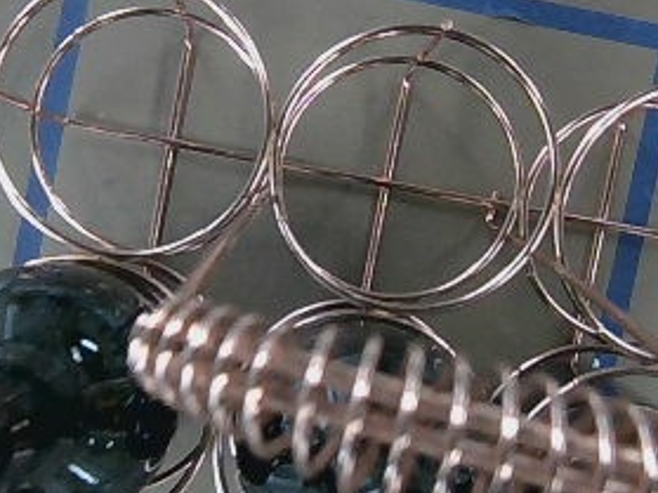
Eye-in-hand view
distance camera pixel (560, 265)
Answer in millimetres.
429 millimetres.

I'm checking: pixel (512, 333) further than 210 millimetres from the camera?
Yes.

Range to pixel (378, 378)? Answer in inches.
4.8 inches.

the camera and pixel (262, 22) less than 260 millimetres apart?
No.

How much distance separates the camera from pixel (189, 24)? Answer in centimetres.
43.2 centimetres.

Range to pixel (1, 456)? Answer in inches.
7.6 inches.

